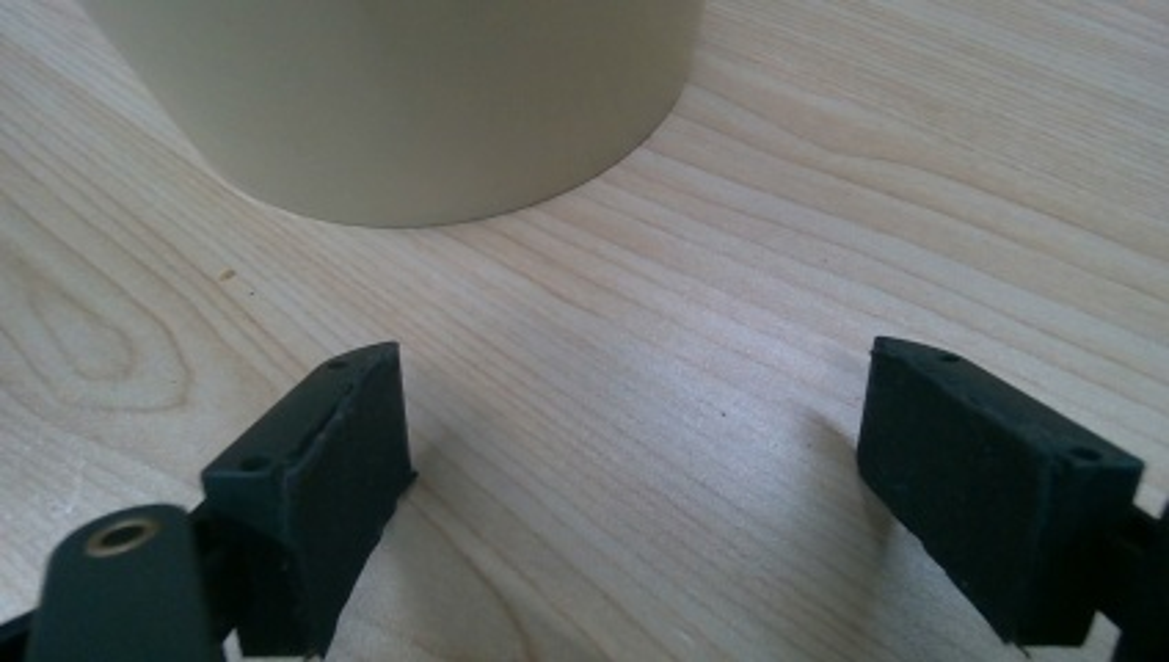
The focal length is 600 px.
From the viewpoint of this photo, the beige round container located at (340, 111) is ten centimetres away.
